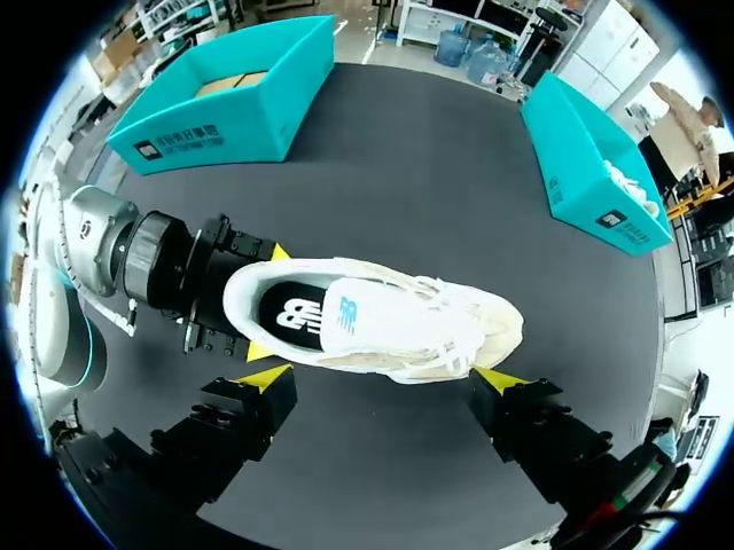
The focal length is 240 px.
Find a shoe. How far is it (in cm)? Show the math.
Location: (340, 314)
Edge pixels: (361, 373), (382, 266)
Apparent size = √((382 - 361)² + (373 - 266)²) = 109 px
Actual size ≈ 8.5 cm
Distance from the camera = focal length · actual size / apparent size = 240 · 8.5 / 109 = 18.7 cm
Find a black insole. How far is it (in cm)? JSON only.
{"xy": [289, 309], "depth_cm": 21.6}
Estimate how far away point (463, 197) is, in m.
0.31
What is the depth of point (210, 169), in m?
0.28
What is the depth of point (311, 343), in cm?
21.3
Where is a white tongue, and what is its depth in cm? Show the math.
Location: (365, 314)
Edge pixels: (322, 315), (439, 315)
Apparent size = 439 - 322 = 117 px
Actual size ≈ 8.8 cm
Distance from the camera = focal length · actual size / apparent size = 240 · 8.8 / 117 = 18.1 cm
